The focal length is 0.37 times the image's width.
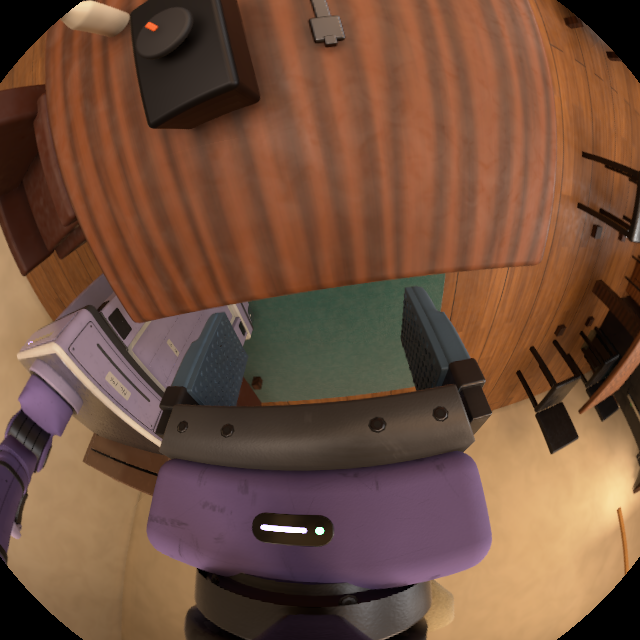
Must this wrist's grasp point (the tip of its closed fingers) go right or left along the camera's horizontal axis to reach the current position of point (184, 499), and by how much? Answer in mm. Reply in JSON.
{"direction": "left", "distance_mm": 35}

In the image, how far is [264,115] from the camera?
0.658ft

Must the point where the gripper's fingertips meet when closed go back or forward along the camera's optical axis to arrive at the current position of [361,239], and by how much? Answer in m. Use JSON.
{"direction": "forward", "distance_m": 0.173}

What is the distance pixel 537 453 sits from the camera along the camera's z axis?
1.691 metres

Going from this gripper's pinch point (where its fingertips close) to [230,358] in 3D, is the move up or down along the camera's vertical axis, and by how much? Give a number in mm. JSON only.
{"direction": "down", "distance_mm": 18}

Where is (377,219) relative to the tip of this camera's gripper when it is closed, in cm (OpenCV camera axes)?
(7.6, -13.3, 15.4)

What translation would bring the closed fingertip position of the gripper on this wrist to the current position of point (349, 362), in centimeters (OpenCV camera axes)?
(20.9, 29.5, 152.7)

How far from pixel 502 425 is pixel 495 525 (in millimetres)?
1243

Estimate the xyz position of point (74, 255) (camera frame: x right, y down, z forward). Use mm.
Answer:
(-1833, -482, 1068)

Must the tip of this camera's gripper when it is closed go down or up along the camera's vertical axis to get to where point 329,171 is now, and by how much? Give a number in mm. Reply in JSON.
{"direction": "up", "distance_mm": 180}

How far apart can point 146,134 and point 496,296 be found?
1779 millimetres

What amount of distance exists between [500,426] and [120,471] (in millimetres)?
3422

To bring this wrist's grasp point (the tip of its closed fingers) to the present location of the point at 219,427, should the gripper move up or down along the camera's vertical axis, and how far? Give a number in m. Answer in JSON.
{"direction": "down", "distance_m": 0.029}

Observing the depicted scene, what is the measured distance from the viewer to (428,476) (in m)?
0.044

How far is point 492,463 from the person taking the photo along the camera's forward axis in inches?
73.25

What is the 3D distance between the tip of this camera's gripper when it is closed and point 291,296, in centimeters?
119.6

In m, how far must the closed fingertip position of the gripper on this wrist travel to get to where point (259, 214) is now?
0.220

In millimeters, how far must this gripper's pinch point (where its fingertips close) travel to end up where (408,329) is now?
49

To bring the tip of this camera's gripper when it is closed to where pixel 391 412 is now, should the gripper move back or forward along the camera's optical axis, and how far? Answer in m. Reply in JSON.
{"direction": "back", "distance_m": 0.072}

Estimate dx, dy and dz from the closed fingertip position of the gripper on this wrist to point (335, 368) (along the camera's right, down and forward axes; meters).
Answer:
(0.113, 0.346, 1.571)
